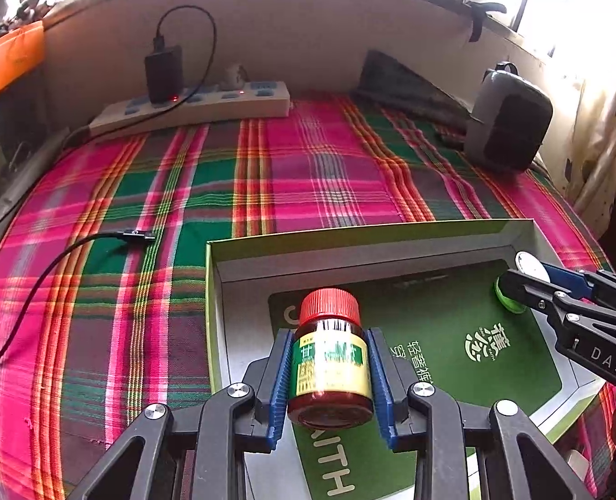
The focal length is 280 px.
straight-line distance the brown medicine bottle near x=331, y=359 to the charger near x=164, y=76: 341 millimetres
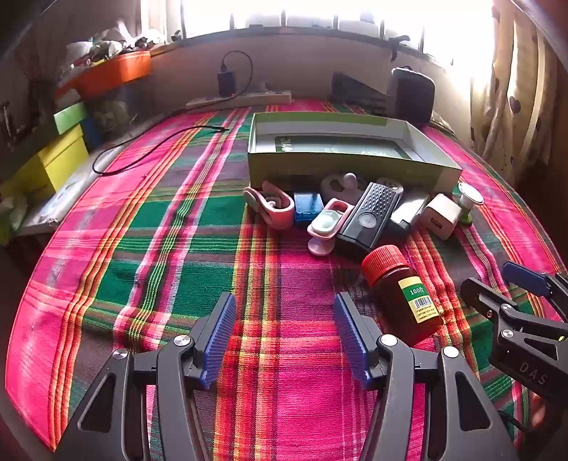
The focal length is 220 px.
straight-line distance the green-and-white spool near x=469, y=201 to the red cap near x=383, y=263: 145 millimetres
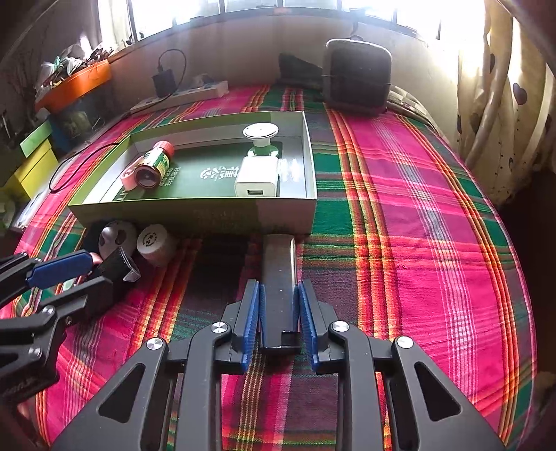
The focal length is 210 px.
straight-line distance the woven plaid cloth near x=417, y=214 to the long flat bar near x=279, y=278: 138 millimetres
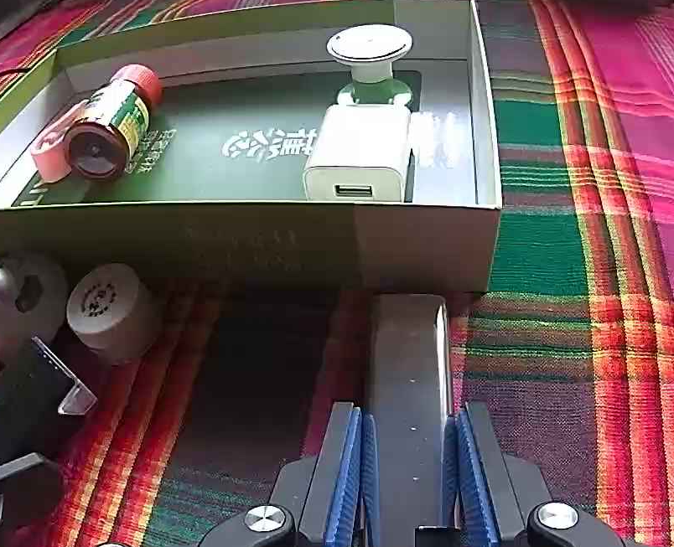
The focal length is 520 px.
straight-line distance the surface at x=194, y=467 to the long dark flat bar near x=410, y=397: 61 millimetres
